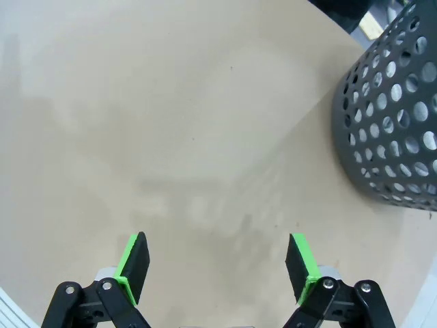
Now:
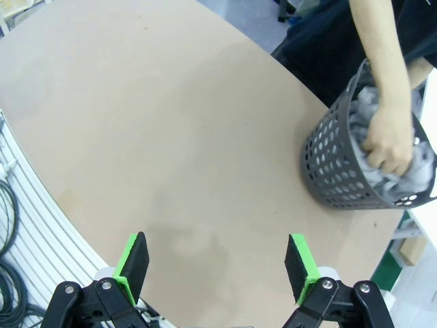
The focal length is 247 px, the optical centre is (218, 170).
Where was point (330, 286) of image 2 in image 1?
on the gripper
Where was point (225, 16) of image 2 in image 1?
out of view
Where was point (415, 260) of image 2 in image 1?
[435, 227]
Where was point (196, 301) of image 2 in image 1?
out of view
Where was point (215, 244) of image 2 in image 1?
[190, 291]
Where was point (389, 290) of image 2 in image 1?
hidden
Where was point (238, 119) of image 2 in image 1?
[216, 58]
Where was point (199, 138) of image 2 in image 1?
[145, 100]
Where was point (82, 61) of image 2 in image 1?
out of view
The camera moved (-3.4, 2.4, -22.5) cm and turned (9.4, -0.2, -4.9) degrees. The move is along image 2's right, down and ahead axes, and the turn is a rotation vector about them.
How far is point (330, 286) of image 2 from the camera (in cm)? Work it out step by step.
Same point in image 1: it moves with the camera, so can't triangulate
Depth ≈ 8.3 cm
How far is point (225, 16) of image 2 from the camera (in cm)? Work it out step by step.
Same point in image 1: out of view, so can't triangulate
Depth ≈ 176.8 cm
